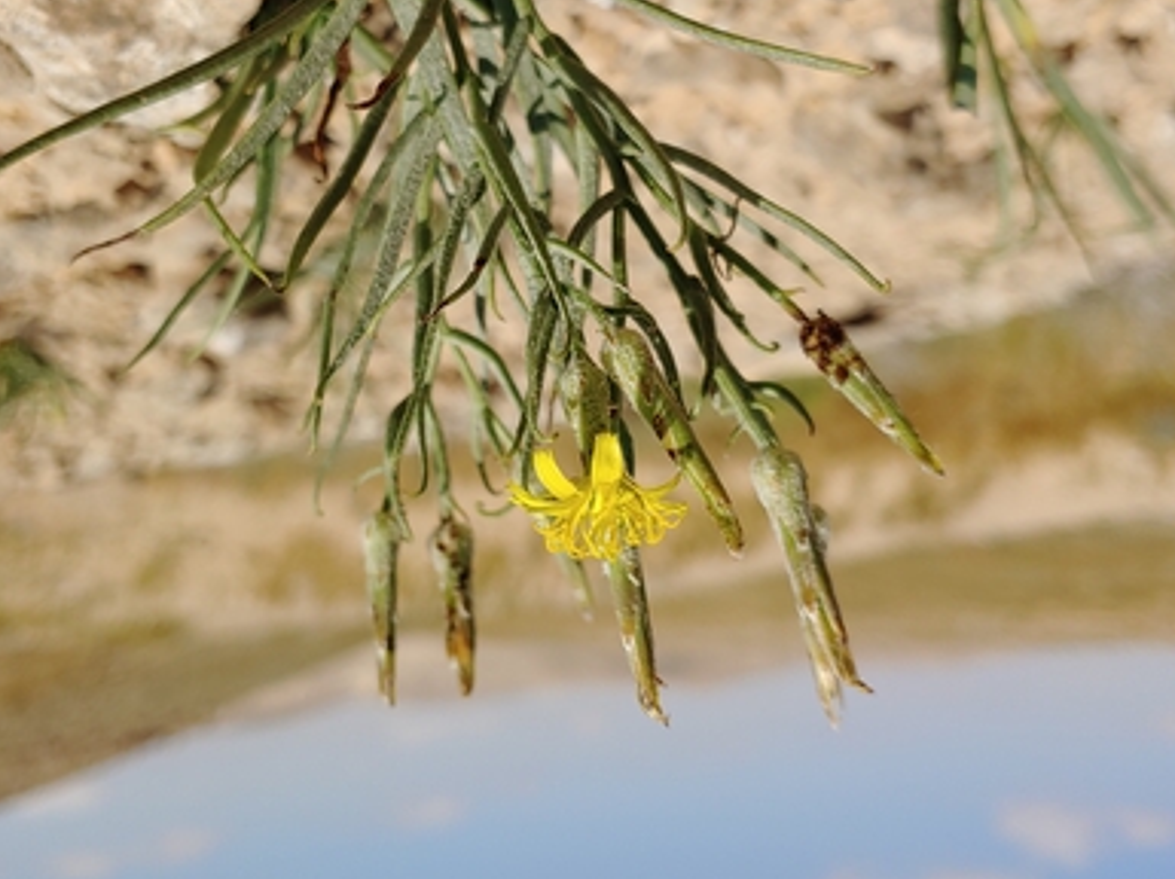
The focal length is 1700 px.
From end to end, how long is the yellow flower?
-> 1.9 cm.
Figure out the length of the dried seed pod near column 807, row 572.
[A] 3.3 cm
[B] 2.3 cm
[C] 4.9 cm
[D] 1.6 cm
-> [A]
How far is the yellow flower from where the picture was taken?
[A] 26.9 cm
[B] 18.4 cm
[C] 12.6 cm
[D] 39.4 cm
-> [B]
